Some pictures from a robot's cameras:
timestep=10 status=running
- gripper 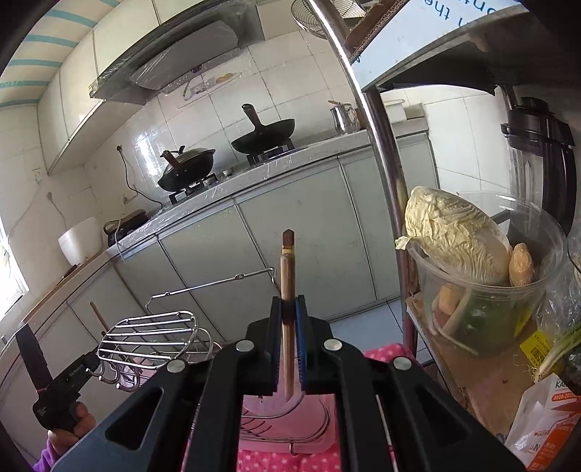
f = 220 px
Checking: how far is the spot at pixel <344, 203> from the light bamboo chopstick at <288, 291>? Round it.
70 cm
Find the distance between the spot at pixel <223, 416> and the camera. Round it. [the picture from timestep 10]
5 cm
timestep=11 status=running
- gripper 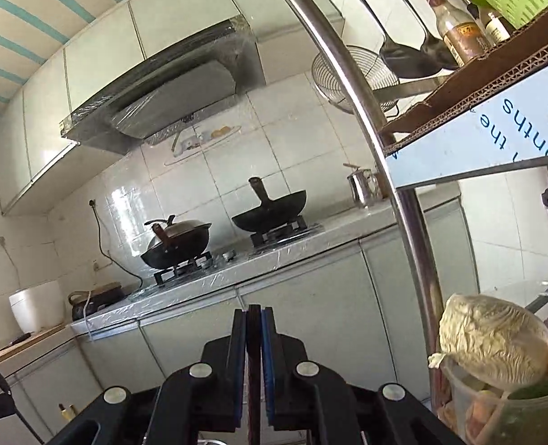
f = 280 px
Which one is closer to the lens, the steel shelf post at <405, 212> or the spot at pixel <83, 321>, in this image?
The steel shelf post at <405, 212>
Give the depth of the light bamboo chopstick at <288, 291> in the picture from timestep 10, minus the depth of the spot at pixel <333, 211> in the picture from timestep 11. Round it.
-121 cm
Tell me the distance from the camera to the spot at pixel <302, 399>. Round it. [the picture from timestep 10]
16 cm
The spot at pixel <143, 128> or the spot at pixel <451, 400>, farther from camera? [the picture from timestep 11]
The spot at pixel <143, 128>
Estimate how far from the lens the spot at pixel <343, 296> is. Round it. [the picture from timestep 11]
78 cm
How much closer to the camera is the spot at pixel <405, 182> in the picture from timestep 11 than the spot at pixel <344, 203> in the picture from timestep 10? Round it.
49 cm
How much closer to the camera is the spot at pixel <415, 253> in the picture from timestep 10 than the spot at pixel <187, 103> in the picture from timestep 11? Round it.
99 cm
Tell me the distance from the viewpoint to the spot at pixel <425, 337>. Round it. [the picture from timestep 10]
28 cm
